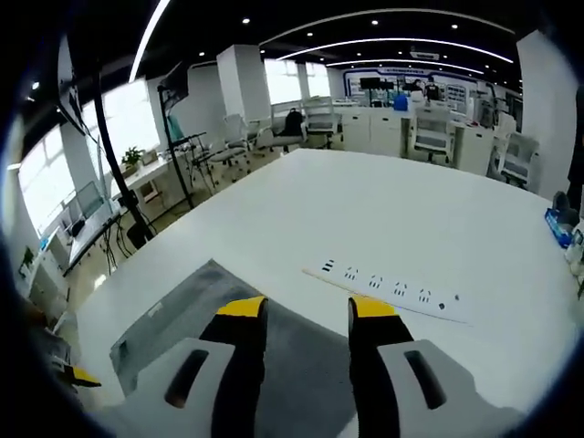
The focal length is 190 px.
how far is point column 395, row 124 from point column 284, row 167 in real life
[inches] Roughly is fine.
The distance is about 75 in.
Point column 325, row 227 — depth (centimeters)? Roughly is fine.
I'd estimate 41 cm.
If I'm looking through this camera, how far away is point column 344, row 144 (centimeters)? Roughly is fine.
The camera is 254 cm from point column 344, row 144.
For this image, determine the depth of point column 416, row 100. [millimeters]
2108 mm, roughly.
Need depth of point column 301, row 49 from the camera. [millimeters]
About 4089 mm from the camera.
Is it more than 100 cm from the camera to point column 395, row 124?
Yes
